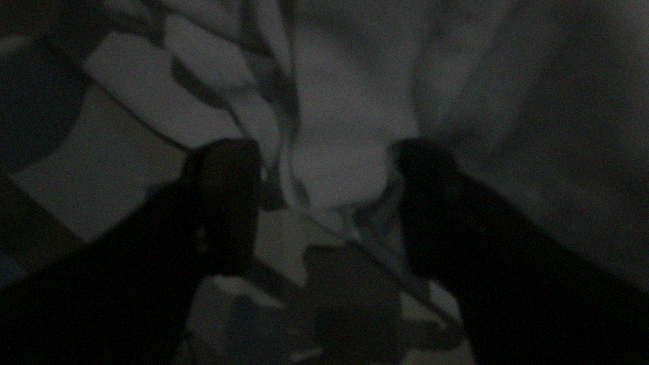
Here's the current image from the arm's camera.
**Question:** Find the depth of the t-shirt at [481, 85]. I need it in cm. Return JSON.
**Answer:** {"value_cm": 11.9}

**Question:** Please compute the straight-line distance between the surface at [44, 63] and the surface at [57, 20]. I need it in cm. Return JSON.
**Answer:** {"value_cm": 2.3}

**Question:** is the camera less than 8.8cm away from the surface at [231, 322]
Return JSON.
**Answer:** {"value": false}

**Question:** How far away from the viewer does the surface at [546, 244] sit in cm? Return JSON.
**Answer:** {"value_cm": 6.4}

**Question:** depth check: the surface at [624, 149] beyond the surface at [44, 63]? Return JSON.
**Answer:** {"value": false}

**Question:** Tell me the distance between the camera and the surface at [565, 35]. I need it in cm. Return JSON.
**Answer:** {"value_cm": 10.0}

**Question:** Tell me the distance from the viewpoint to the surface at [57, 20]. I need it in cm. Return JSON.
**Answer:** {"value_cm": 15.5}

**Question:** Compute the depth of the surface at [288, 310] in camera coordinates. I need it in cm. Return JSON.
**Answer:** {"value_cm": 15.3}

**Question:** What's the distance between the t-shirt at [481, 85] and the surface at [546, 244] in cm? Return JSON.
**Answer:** {"value_cm": 7.5}

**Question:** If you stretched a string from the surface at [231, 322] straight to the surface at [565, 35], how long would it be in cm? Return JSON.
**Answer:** {"value_cm": 17.9}

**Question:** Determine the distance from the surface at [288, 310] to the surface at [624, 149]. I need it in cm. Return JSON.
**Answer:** {"value_cm": 14.2}

